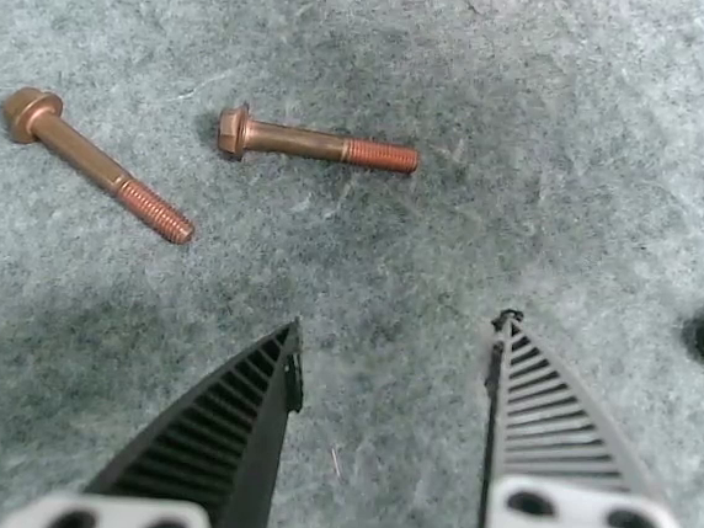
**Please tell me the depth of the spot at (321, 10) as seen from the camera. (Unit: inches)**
9.2 inches

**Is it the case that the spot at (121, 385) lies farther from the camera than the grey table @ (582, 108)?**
No

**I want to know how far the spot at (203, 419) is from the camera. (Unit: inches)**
3.9 inches

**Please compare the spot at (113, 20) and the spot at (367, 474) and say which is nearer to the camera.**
The spot at (367, 474)

